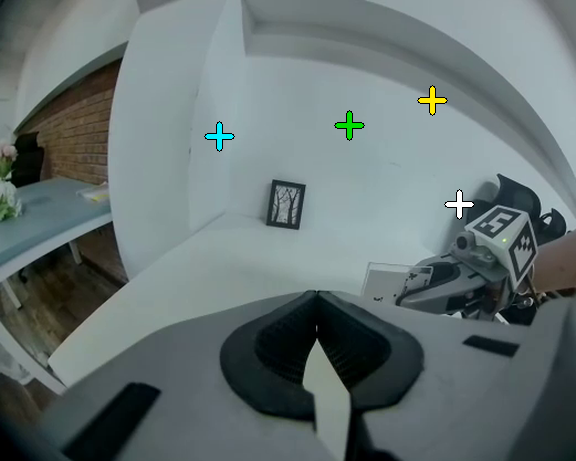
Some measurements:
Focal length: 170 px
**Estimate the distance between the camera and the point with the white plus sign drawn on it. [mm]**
The point with the white plus sign drawn on it lies at roughly 473 millimeters from the camera.

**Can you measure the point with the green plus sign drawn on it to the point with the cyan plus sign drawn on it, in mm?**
The segment joining the point with the green plus sign drawn on it and the point with the cyan plus sign drawn on it has a length of 405 millimeters.

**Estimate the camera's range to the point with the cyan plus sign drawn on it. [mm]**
Relative to the camera, the point with the cyan plus sign drawn on it sits at a depth of 445 millimeters.

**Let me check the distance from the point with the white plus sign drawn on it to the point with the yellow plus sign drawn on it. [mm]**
The segment joining the point with the white plus sign drawn on it and the point with the yellow plus sign drawn on it has a length of 445 millimeters.

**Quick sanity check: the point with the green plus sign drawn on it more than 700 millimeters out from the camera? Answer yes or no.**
no

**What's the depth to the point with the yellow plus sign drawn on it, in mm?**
The range from the camera to the point with the yellow plus sign drawn on it is 344 millimeters.

